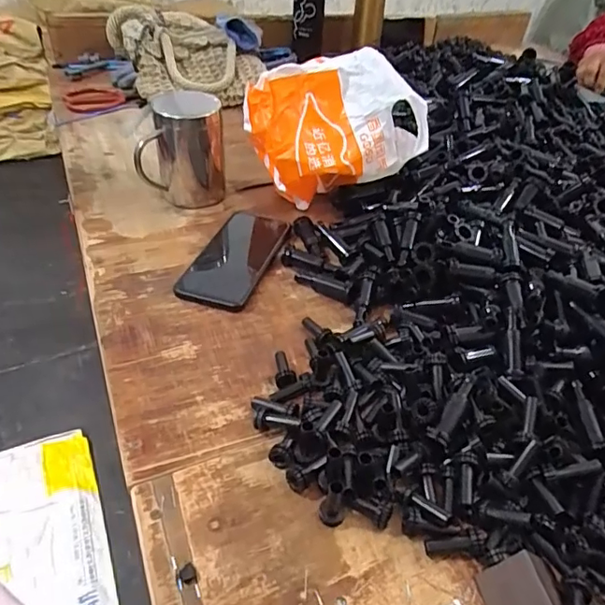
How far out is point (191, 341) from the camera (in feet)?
1.620

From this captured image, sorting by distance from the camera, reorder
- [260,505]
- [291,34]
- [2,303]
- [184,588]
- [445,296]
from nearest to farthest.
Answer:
[184,588] < [260,505] < [445,296] < [291,34] < [2,303]

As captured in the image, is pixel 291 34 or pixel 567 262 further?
pixel 291 34

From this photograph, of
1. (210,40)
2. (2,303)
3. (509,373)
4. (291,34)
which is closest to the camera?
(509,373)

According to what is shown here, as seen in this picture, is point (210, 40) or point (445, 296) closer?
point (445, 296)

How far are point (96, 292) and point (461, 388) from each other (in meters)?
0.360

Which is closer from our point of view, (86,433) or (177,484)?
(177,484)

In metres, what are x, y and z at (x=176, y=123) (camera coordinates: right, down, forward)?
(-0.140, -0.199, 0.591)

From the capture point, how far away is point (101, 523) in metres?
1.111

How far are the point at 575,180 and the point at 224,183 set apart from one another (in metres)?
0.441

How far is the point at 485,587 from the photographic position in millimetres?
341

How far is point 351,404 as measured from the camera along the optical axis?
1.407 ft

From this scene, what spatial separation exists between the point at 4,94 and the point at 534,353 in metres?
2.129

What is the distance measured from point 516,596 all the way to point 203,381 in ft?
0.912

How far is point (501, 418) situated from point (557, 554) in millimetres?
98

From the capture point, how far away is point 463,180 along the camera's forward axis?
25.21 inches

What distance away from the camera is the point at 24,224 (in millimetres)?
1775

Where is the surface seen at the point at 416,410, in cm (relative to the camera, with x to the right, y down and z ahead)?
(8.8, 8.2, 40.6)

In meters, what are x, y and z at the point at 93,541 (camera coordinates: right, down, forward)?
(-0.407, 0.469, 1.087)

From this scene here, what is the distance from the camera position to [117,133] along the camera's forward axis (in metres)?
0.826

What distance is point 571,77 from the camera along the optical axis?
34.73 inches

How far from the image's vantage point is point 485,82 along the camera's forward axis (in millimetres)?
857

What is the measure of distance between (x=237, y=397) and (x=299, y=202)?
30.5 centimetres
